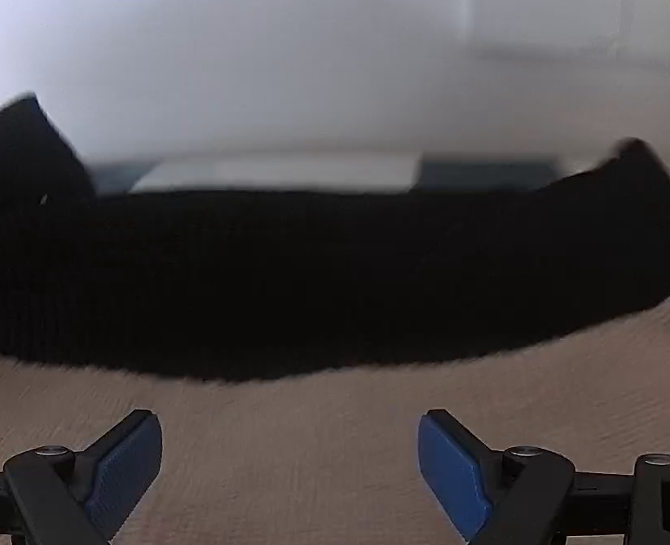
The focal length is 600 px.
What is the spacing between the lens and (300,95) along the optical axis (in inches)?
12.71

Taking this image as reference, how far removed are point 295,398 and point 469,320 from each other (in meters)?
0.075

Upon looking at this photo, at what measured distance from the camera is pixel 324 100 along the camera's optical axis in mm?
323

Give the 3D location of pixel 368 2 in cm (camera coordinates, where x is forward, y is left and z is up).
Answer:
(28.1, -1.8, 13.4)

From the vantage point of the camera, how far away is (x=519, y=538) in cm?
6.8

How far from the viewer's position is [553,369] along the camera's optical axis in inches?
8.73

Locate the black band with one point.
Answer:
(238,279)

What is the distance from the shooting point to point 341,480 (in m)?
0.194

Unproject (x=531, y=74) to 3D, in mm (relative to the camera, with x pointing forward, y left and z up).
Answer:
(297, -104, 103)

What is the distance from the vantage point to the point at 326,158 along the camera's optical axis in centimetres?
33.3

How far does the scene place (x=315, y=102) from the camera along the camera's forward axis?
0.325 m

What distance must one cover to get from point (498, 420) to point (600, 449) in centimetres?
3.9

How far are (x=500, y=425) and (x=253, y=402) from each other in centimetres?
9.0

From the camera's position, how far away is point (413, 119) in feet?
1.068

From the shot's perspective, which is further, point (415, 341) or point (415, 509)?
point (415, 341)

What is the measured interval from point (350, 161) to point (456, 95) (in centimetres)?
6.8

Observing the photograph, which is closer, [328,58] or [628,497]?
[628,497]
